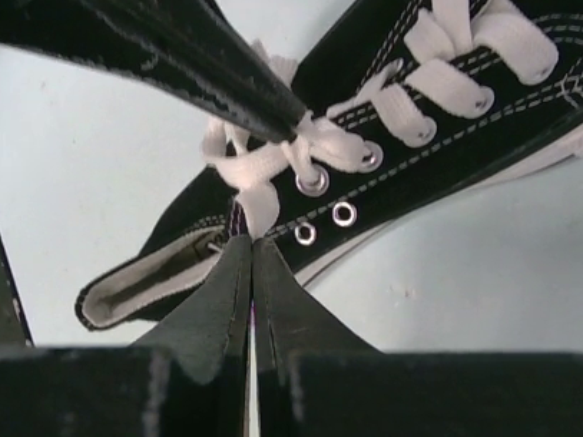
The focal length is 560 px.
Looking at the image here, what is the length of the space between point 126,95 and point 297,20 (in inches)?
4.53

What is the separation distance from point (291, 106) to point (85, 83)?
241mm

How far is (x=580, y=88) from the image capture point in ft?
0.494

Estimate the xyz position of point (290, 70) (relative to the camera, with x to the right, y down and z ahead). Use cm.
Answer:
(-0.1, -5.5, 20.6)

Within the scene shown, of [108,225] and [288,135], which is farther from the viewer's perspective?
[108,225]

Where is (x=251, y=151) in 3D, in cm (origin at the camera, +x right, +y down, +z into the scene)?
(-1.2, -2.0, 16.6)

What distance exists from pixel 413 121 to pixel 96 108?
0.227 metres

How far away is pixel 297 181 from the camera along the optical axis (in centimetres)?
16.7

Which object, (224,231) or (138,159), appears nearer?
(224,231)

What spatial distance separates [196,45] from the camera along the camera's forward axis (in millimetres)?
103

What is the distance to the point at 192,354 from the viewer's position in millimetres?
76

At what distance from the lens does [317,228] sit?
18.3 centimetres

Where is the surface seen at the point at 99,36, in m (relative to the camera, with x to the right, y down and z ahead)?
(-0.033, -0.031, 0.093)

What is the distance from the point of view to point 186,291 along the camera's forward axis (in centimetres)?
20.3

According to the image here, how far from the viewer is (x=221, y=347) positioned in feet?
0.259

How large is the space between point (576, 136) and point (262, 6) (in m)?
0.150

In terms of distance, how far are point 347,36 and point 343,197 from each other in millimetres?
64

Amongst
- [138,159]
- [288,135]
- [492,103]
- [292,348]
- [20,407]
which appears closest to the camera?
[20,407]

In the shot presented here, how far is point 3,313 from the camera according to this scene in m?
0.373

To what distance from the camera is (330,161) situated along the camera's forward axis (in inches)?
6.26

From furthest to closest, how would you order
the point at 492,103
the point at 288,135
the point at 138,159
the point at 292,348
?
the point at 138,159 → the point at 492,103 → the point at 288,135 → the point at 292,348

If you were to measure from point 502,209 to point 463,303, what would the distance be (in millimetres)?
36

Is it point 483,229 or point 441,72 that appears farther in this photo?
point 483,229
